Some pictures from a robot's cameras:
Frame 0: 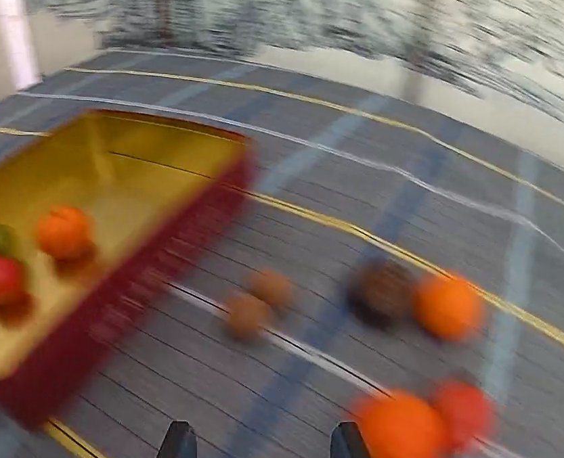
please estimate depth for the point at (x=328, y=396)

about 19.3 centimeters

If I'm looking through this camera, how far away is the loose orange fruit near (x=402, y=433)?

about 14.7 centimeters

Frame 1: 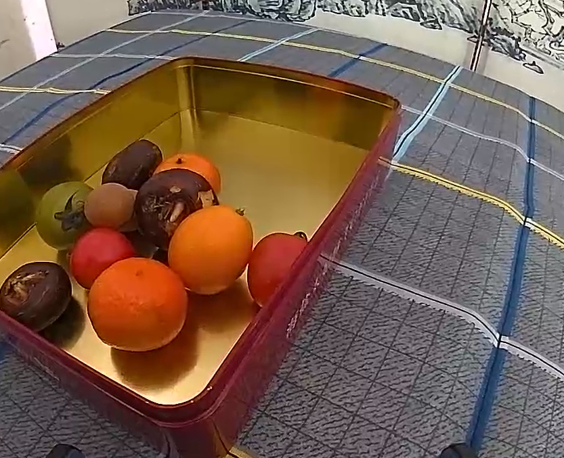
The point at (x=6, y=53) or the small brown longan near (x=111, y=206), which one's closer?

the small brown longan near (x=111, y=206)

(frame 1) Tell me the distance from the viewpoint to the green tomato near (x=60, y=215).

about 19.0 centimeters

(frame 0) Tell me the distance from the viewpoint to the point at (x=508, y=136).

about 58.3 centimeters

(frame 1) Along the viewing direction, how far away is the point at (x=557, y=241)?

about 24.1 centimeters

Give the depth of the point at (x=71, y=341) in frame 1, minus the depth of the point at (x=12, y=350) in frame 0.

-3.1 centimeters

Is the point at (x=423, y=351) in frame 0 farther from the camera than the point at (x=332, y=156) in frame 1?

no

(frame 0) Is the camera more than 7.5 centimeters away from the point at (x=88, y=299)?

yes

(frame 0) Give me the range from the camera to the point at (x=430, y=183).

about 36.5 centimeters

